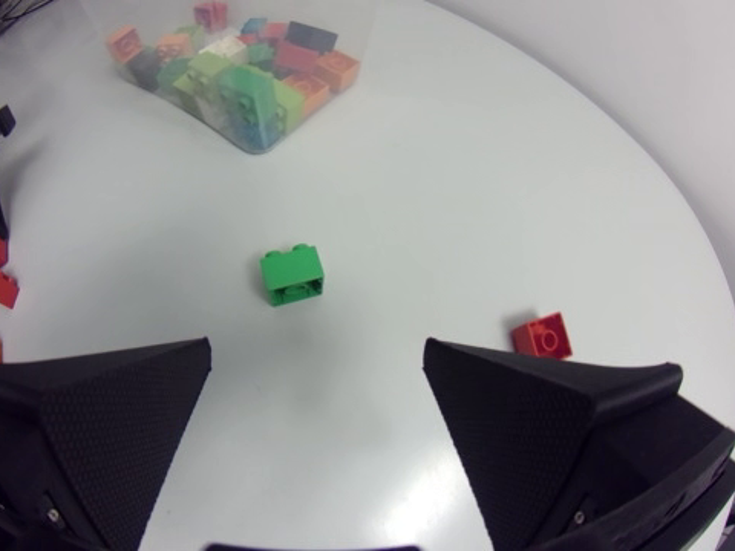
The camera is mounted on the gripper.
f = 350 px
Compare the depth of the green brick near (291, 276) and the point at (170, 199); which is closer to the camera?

the green brick near (291, 276)

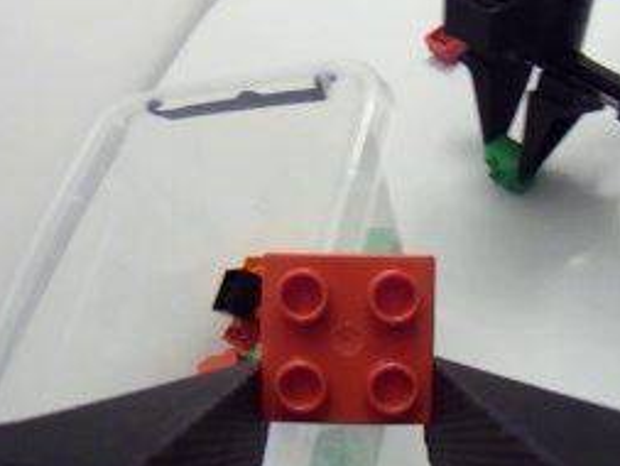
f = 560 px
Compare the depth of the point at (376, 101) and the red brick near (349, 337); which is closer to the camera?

the red brick near (349, 337)

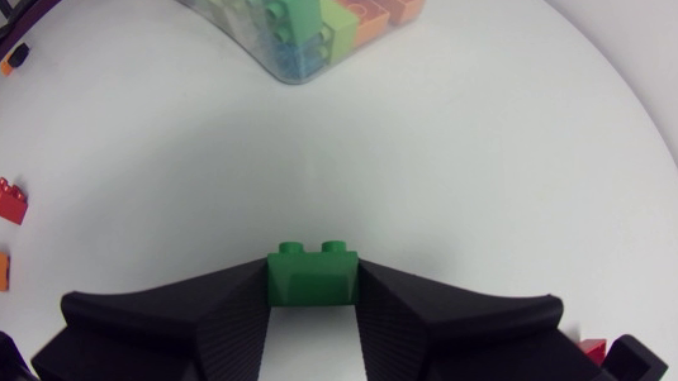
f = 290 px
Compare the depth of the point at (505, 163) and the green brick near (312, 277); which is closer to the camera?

the green brick near (312, 277)

